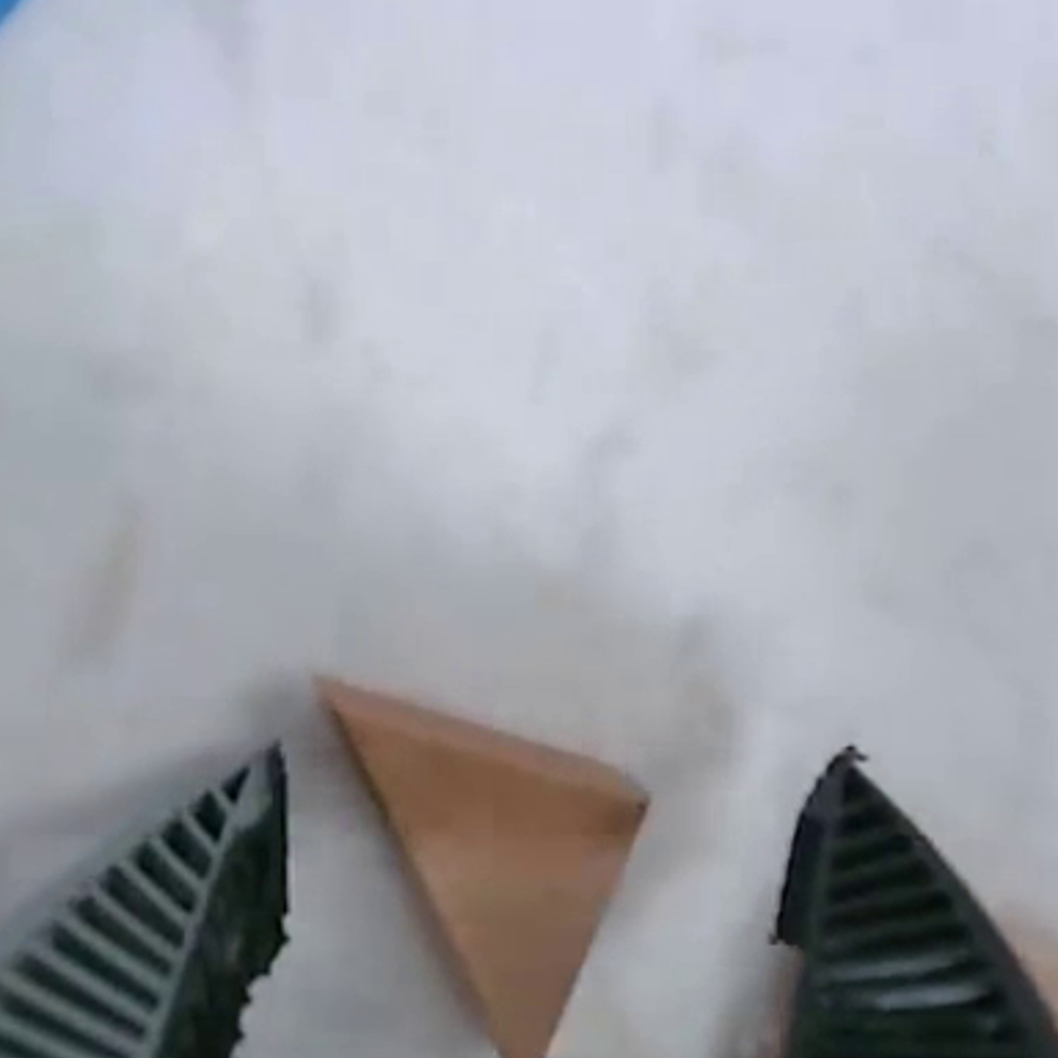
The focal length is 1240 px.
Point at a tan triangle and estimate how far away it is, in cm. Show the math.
Location: (516, 830)
Edges: (423, 887), (630, 785)
Size in pixels = sqrt((630 - 423)^2 + (887 - 785)^2) = 231 px
Real size: about 2.3 cm
Distance from the camera = focal length * real size / size in pixels = 1240 * 2.3 / 231 = 12.3 cm
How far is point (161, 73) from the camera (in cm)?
10.6
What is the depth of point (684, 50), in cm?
11.5
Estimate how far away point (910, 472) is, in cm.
12.7
